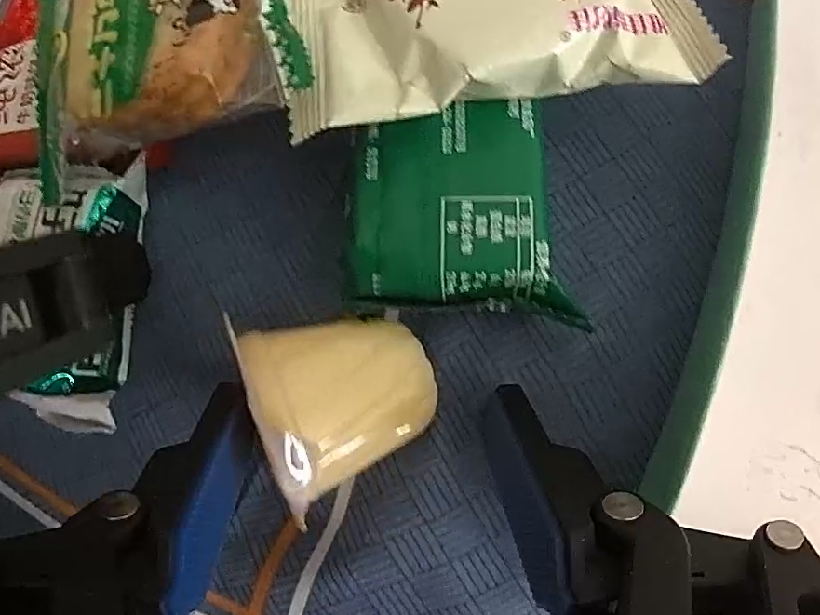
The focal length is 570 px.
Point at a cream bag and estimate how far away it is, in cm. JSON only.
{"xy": [483, 9], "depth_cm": 10.2}
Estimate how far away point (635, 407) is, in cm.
11.9
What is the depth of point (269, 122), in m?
0.153
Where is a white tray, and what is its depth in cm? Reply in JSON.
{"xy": [716, 335], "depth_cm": 10.0}
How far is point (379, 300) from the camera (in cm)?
11.7
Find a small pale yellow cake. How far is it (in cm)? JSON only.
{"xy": [343, 400], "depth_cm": 10.6}
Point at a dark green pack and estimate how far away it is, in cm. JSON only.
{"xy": [450, 214], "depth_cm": 11.3}
